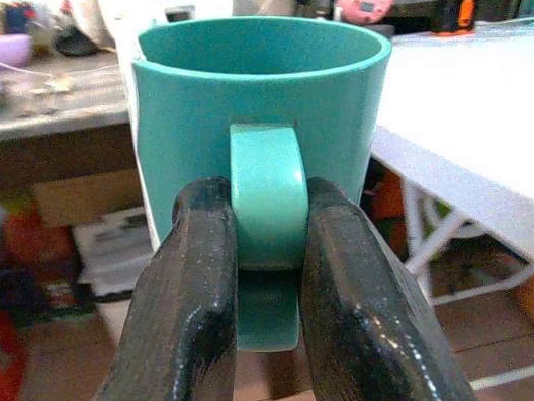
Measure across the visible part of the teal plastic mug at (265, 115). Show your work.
Physical span: about 6.5 cm
Endpoints: (135, 137), (379, 96)
Span in pixels = sqrt((379 - 135)^2 + (137 - 96)^2) = 247 px
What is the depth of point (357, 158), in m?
0.110
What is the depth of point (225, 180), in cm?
8.9
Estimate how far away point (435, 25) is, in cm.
89.2
